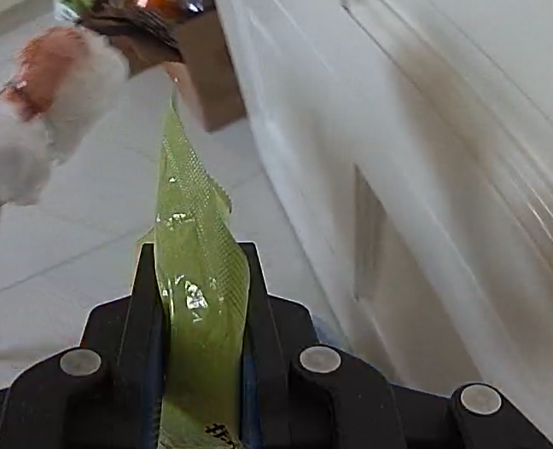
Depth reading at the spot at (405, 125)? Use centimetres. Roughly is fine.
29 cm
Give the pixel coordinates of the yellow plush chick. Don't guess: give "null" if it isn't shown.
null
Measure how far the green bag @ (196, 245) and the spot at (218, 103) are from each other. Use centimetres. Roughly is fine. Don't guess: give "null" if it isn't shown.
105 cm
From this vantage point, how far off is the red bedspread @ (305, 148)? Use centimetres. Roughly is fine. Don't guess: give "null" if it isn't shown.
null
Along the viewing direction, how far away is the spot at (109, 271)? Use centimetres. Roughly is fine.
104 cm
